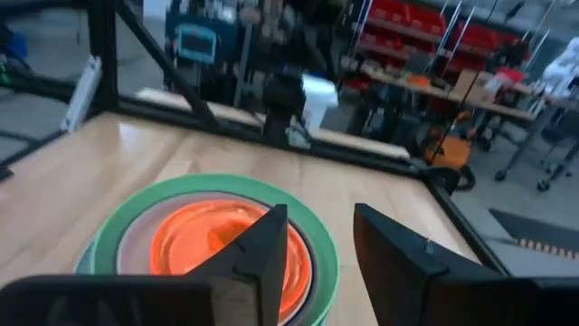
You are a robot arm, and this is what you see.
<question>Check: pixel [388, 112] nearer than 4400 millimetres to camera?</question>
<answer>yes</answer>
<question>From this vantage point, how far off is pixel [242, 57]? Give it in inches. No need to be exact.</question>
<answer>Looks like 106 inches.</answer>
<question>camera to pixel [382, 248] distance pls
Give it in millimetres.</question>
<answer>79 millimetres, roughly.</answer>
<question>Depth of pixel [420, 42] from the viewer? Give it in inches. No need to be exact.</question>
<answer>The depth is 143 inches.</answer>
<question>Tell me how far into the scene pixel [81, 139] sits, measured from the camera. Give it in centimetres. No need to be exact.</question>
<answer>49 centimetres, roughly.</answer>
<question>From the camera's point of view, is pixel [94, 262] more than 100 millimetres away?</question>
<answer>yes</answer>
